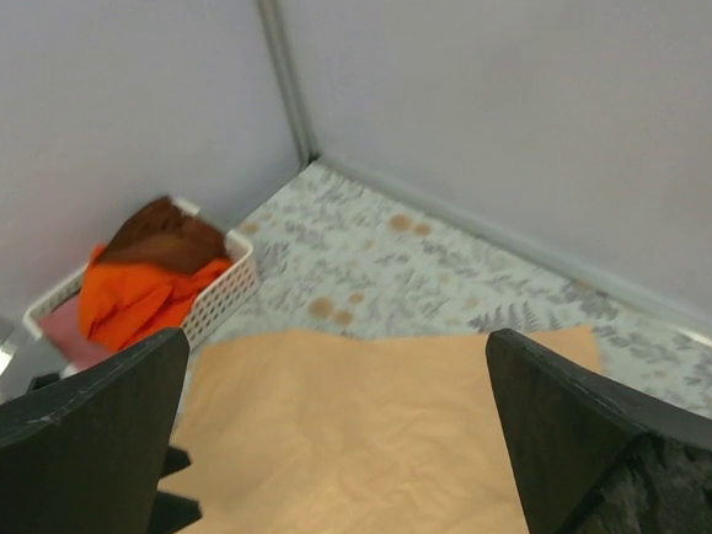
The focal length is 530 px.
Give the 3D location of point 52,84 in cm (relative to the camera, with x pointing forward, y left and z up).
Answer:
(64.9, 37.9, 22.8)

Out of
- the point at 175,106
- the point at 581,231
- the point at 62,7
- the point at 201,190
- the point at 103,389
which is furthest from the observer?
the point at 201,190

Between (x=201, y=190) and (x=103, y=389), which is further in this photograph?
(x=201, y=190)

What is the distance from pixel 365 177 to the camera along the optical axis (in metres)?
0.950

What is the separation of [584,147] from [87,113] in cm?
63.6

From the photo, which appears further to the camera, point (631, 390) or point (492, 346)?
point (492, 346)

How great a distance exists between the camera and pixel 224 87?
84.9 centimetres

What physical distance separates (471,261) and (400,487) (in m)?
0.350

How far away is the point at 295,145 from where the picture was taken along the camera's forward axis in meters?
1.029

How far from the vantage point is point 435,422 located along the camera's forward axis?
2.127 ft

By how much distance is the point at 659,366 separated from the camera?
2.156 feet

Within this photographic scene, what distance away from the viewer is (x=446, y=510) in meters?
0.581

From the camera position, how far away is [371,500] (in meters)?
0.597

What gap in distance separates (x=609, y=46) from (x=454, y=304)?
0.368 m

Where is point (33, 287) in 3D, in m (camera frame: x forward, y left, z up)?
(0.745, 0.463, -0.029)

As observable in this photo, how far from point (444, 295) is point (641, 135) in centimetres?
31.8

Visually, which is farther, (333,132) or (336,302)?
(333,132)

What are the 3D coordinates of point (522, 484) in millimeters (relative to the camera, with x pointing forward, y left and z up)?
(124, -39, -50)

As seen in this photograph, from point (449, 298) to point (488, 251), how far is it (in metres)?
0.106

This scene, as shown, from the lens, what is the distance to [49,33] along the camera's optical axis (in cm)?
62.2

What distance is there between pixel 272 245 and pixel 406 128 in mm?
286

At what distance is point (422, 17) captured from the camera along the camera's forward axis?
0.669 metres

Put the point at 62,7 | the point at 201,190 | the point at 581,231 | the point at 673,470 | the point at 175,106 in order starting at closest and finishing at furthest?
the point at 673,470
the point at 62,7
the point at 581,231
the point at 175,106
the point at 201,190
